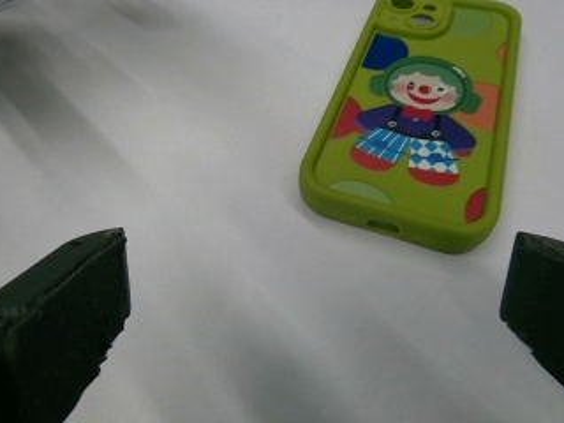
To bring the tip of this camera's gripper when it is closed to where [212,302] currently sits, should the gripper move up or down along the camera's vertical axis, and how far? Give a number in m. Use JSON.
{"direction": "down", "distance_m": 0.027}

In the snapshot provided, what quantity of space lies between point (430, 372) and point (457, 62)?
5.57 inches

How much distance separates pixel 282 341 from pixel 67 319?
7.9 centimetres

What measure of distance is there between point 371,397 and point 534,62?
7.15 inches

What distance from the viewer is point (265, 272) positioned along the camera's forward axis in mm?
144

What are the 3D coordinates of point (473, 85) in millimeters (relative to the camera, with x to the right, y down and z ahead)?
(87, -57, 174)

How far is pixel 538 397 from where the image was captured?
0.115 metres

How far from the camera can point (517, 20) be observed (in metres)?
0.195

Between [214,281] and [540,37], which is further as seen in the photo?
[540,37]

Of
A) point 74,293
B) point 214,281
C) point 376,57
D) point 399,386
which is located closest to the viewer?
point 74,293

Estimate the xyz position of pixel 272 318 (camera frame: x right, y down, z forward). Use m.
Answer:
(-0.003, 0.037, 0.134)

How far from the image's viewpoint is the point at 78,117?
0.652 feet

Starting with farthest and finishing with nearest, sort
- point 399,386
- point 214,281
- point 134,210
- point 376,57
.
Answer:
point 376,57 → point 134,210 → point 214,281 → point 399,386

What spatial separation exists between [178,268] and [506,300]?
10.9 cm

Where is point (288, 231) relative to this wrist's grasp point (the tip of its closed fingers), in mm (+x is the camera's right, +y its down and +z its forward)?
(-5, 1, 40)

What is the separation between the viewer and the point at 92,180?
175 mm

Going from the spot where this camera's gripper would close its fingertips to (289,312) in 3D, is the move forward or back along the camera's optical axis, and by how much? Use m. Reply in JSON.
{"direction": "forward", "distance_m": 0.023}

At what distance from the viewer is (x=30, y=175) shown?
0.180 meters

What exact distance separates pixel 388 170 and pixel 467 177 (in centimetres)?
3.0

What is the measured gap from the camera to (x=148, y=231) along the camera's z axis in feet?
0.517

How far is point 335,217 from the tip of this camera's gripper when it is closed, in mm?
41

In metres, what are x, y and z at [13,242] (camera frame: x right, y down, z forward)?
(-0.115, 0.013, 0.161)

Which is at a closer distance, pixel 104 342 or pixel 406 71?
pixel 104 342

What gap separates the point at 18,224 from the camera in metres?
0.166

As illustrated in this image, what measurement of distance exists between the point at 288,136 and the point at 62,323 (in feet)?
0.439

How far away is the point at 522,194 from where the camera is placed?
0.501 feet

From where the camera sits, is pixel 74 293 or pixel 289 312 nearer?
pixel 74 293
